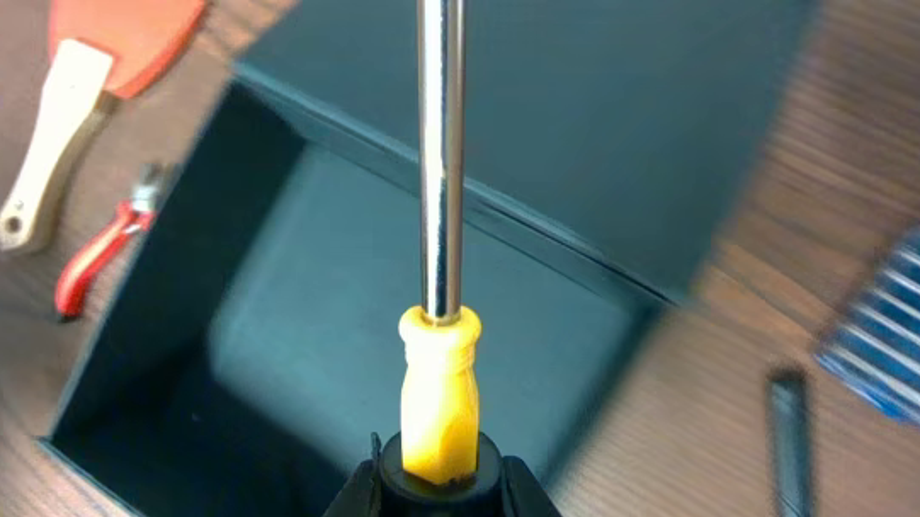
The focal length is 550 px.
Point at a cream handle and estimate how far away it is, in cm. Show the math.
Location: (73, 102)
Endpoints: (17, 252), (93, 50)
Apparent size = √((93 − 17)² + (252 − 50)²) = 216 px
Actual size ≈ 12.4 cm
Depth = focal length × actual size / apparent size = 550 × 12.4 / 216 = 31.6 cm
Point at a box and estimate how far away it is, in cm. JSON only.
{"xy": [232, 392], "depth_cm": 30.5}
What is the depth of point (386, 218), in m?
0.290
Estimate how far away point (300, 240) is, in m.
0.301
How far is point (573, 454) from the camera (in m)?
0.269
